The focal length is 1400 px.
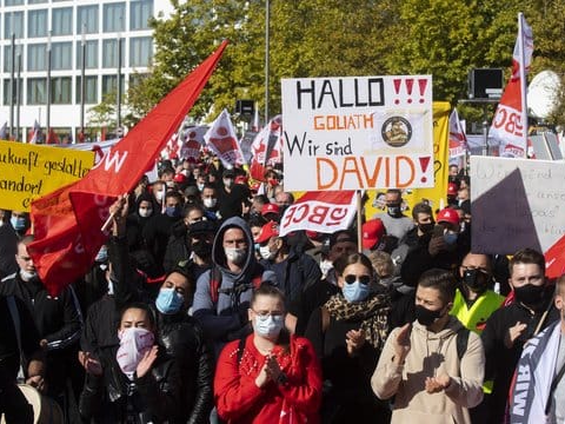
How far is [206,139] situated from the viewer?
25.4m

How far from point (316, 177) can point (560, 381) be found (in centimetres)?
417

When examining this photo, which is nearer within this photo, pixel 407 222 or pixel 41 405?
pixel 41 405

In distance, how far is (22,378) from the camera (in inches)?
349

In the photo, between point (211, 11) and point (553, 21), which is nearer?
point (553, 21)

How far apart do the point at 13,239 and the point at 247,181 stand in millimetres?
9482

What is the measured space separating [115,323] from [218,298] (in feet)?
2.82

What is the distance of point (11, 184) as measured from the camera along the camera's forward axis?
1184 cm

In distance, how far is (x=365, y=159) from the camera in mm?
10168

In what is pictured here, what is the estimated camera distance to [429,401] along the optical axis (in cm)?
660

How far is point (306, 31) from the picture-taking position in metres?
47.3

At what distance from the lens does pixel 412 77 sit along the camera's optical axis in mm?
10175

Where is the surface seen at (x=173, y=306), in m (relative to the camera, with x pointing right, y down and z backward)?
(-0.58, 0.50, -7.43)

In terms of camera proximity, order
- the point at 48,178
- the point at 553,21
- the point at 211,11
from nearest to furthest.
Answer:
the point at 48,178 → the point at 553,21 → the point at 211,11

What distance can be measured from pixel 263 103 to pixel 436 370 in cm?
4323

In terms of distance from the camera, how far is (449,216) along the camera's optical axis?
11298mm

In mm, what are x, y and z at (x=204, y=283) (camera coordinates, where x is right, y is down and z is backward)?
(-477, 434, -8514)

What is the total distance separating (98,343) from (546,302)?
2.46m

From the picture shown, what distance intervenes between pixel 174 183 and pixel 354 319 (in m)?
12.6

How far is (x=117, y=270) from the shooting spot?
8.76 meters

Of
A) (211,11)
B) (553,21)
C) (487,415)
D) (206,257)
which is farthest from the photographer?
(211,11)

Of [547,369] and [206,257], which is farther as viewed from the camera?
[206,257]

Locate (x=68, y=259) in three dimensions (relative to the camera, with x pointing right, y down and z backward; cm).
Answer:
(-132, 29, -864)
